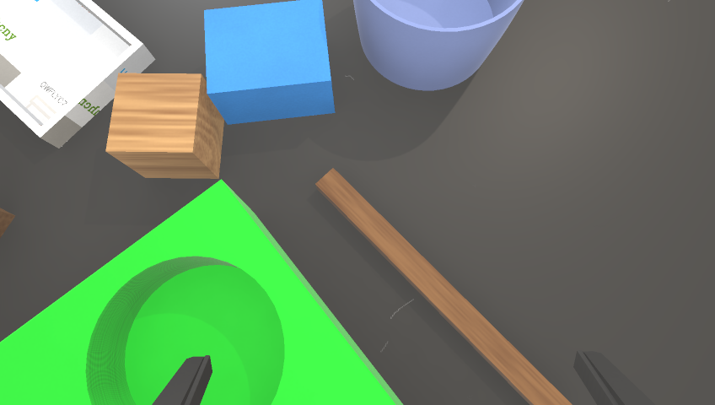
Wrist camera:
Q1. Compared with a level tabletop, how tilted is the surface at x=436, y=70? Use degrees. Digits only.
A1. 85

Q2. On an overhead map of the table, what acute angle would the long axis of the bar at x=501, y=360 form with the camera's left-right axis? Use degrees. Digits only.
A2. 46

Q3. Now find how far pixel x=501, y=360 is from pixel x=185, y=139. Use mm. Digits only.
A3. 131

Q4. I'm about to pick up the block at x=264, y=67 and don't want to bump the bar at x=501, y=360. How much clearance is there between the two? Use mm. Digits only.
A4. 26

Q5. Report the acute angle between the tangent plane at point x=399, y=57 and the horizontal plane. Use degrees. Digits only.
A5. 85

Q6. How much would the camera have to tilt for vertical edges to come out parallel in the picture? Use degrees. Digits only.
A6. 75

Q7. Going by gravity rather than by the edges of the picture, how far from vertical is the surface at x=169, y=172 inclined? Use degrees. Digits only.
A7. 0

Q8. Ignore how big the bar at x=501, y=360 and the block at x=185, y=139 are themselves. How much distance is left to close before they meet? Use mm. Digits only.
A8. 39

